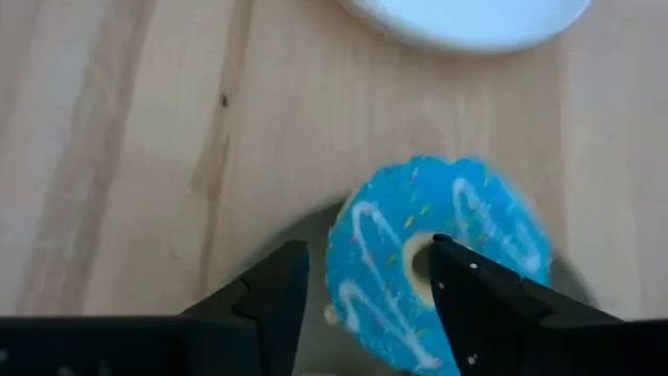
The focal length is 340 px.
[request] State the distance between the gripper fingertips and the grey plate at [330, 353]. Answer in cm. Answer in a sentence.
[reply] The Euclidean distance from the gripper fingertips to the grey plate at [330, 353] is 7.3 centimeters.
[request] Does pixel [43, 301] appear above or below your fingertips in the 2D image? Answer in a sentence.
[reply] In the 2D image, pixel [43, 301] is below the fingertips.
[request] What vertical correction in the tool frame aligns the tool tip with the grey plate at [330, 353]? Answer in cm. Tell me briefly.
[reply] Move the gripper 6.8 centimeters down.
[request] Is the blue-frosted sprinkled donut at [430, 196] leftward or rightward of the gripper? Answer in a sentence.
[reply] Measured against the claw, the blue-frosted sprinkled donut at [430, 196] lies right.
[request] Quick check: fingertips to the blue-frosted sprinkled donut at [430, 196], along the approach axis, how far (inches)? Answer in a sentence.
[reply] To be level with the blue-frosted sprinkled donut at [430, 196], the gripper must still advance 0.5 inches.
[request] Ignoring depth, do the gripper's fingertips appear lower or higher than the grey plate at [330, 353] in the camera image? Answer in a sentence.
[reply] In the camera image, the gripper's fingertips appear higher than the grey plate at [330, 353].
